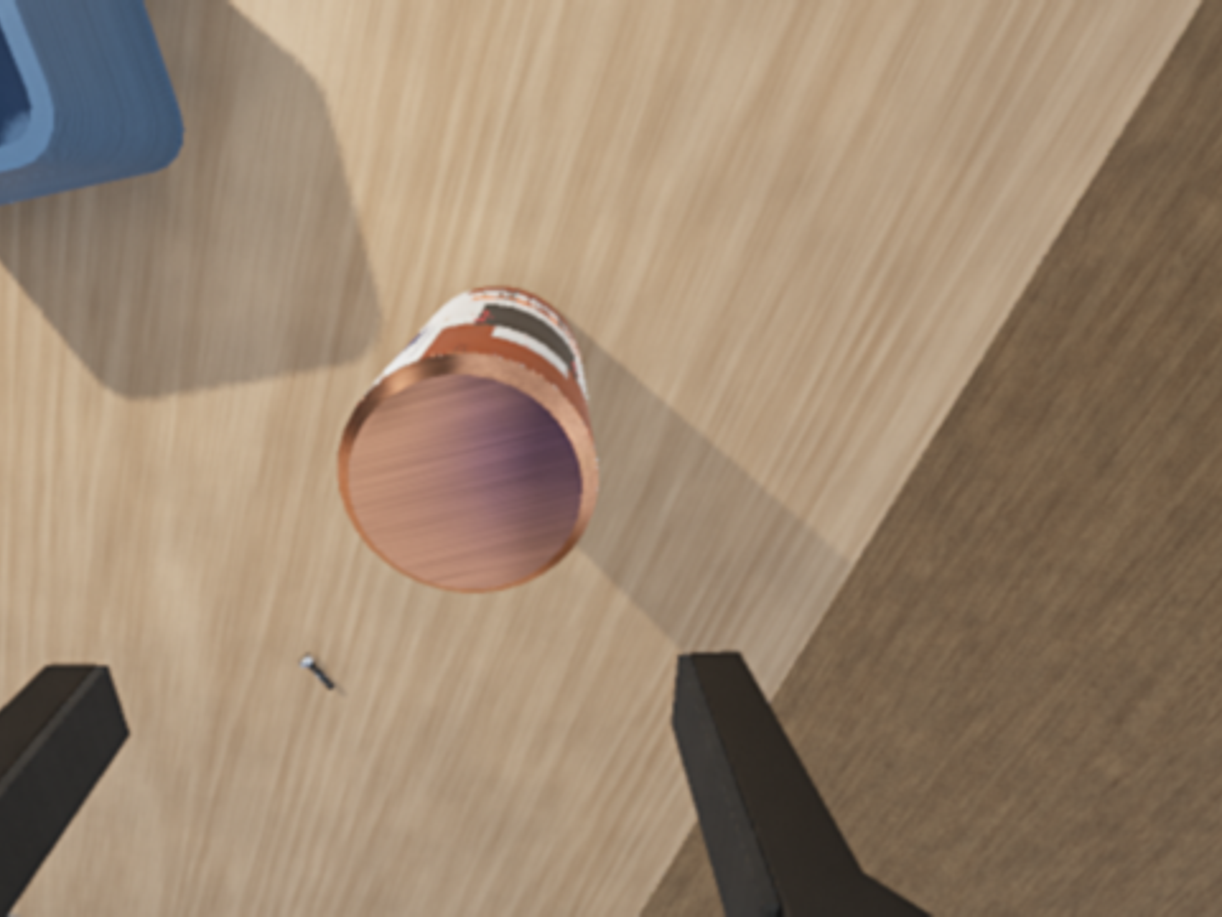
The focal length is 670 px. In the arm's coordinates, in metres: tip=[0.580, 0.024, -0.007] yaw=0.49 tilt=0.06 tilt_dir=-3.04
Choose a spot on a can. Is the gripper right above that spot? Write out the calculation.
Can: pixel (474, 447)
Spot straight below the gripper: (461, 487)
Offset right in the image ≈ 0.004 m
Offset up in the image ≈ 0.010 m
Image right, in the arm's axes = (cos(yaw), sin(yaw)) = (cos(0.49), sin(0.49)) = (0.882, 0.471)
Image up, in the arm's axes = (-sin(yaw), cos(yaw)) = (-0.471, 0.882)
Move = offset right · image right + offset up · image up = 0.004 · (0.882, 0.471) + 0.010 · (-0.471, 0.882) = (-0.001, 0.011) m
Target = tip + move = (0.580, 0.024) + (-0.001, 0.011) = (0.579, 0.035) m
Length of the move = √((-0.001)² + 0.011²) = 0.011 m
Lined up (within 0.02 m)? 0.011 < 0.02, so yes
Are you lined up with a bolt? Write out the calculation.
Bolt: pixel (316, 671)
Spot straight below the gripper: (461, 487)
Offset right in the image ≈ -0.094 m
Offset up in the image ≈ -0.155 m
Image right, in the arm's axes = (cos(yaw), sin(yaw)) = (cos(0.49), sin(0.49)) = (0.882, 0.471)
Image up, in the arm's axes = (-sin(yaw), cos(yaw)) = (-0.471, 0.882)
Move = offset right · image right + offset up · image up = -0.094 · (0.882, 0.471) + (-0.155) · (-0.471, 0.882) = (-0.010, -0.181) m
Target = tip + move = (0.580, 0.024) + (-0.010, -0.181) = (0.570, -0.157) m
Length of the move = √((-0.010)² + (-0.181)²) = 0.181 m
Lined up (within 0.02 m)? 0.181 ≥ 0.02, so no
